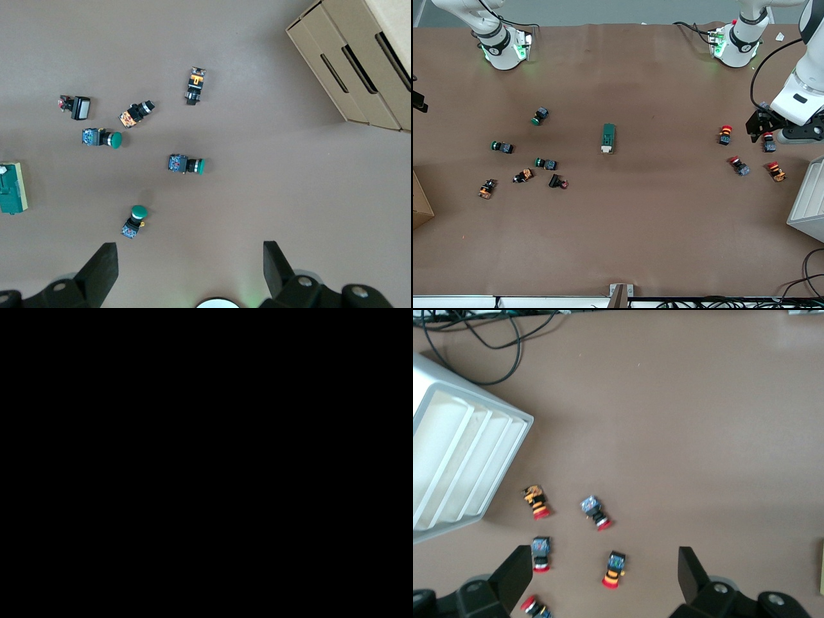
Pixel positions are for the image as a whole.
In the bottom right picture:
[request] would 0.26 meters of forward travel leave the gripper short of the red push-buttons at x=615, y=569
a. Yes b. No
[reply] a. Yes
